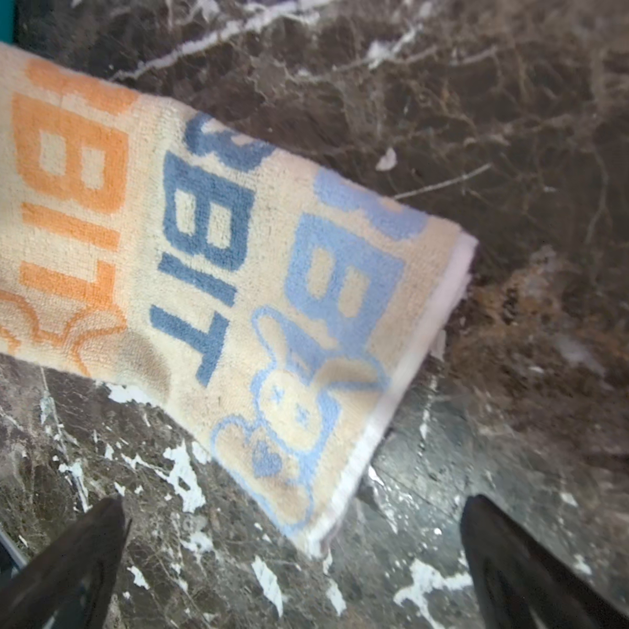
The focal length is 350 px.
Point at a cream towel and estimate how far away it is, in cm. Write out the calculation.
Position in the image: (159, 256)
Edges: (37, 363), (176, 102)
Size in pixels = √((176 - 37)² + (363 - 102)²) = 296 px
Real size ≈ 12.9 cm
Distance = focal length · real size / size in pixels = 350 · 12.9 / 296 = 15.3 cm
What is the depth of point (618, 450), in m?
0.110
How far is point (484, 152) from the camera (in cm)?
12.1
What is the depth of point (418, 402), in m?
0.138
